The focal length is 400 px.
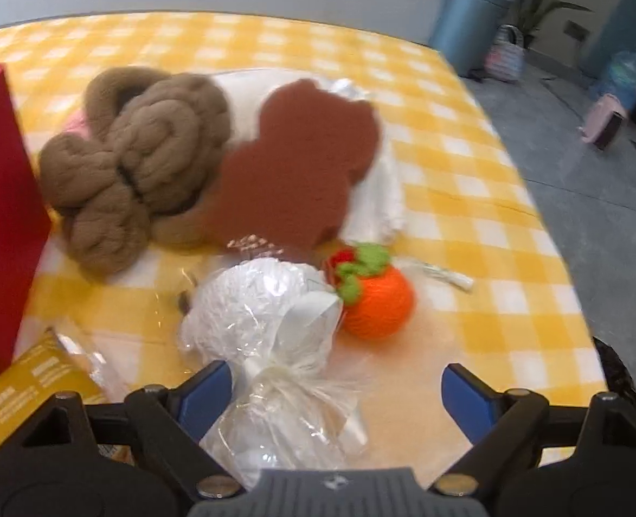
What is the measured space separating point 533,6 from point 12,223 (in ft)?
6.685

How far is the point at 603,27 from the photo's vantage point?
1.613 m

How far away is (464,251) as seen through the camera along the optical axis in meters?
0.281

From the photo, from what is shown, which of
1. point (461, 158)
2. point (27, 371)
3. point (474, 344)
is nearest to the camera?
point (27, 371)

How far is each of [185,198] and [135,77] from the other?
9.1cm

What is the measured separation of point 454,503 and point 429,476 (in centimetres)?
15.5

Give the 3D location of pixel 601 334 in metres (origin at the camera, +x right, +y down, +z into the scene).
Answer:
(0.684, 0.179, 0.804)

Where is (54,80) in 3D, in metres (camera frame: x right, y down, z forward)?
(-0.267, -0.180, 0.319)

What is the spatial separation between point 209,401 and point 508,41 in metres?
1.893

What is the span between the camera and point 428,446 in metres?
0.192

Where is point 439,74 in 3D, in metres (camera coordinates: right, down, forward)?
(0.150, -0.234, 0.462)

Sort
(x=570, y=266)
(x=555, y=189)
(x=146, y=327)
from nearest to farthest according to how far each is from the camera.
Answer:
(x=146, y=327) < (x=570, y=266) < (x=555, y=189)

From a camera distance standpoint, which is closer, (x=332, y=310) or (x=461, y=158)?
(x=332, y=310)

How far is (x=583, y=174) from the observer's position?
4.085ft

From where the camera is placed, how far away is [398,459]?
185mm

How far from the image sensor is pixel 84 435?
0.065 m

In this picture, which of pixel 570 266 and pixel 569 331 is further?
pixel 570 266

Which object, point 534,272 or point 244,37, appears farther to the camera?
point 244,37

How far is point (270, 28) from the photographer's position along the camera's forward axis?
0.450m

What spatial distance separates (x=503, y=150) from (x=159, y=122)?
0.336m

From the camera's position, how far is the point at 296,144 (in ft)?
0.743

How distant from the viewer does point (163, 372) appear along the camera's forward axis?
0.193 m

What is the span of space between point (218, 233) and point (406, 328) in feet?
0.391
